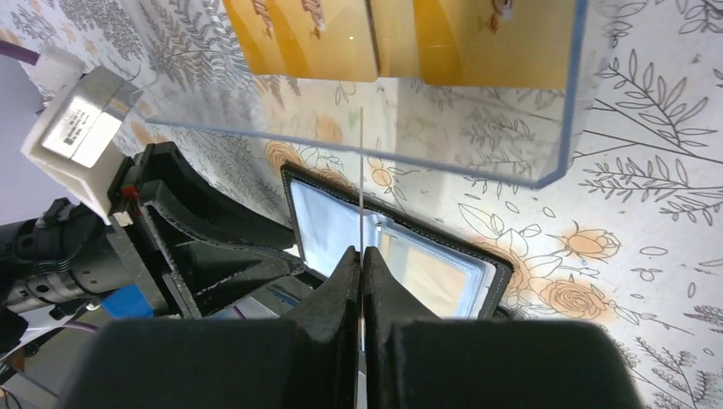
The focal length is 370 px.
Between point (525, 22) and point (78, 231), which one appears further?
point (78, 231)

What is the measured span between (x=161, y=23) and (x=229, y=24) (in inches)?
2.82

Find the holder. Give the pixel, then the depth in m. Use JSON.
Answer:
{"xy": [401, 260], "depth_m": 0.230}

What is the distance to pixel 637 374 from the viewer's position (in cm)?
18.5

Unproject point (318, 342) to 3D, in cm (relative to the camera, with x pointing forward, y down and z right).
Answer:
(4.2, 1.5, -0.5)

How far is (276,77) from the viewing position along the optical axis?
204 mm

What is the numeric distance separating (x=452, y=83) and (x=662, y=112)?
6.8cm

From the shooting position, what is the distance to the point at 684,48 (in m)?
0.102

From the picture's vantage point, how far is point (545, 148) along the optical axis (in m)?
0.140

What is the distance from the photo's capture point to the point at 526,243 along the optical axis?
0.176 meters

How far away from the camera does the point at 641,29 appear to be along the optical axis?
4.12 inches

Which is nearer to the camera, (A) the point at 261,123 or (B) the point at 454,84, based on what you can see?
(B) the point at 454,84

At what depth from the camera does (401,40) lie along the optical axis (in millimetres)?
144

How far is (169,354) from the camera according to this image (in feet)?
0.105

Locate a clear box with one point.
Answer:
[477, 153]

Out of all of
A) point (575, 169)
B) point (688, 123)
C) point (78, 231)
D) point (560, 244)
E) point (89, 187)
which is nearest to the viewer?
point (688, 123)

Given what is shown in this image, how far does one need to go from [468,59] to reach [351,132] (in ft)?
0.257

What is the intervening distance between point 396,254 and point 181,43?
0.195 m

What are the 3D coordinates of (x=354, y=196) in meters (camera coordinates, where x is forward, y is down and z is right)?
(0.230, -0.008, -0.007)
